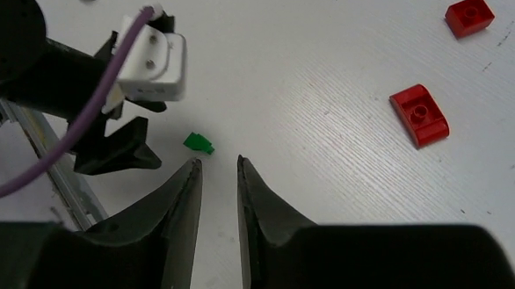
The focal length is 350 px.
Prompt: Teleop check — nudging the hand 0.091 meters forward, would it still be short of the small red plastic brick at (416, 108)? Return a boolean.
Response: true

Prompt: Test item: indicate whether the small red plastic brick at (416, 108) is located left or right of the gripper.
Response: right

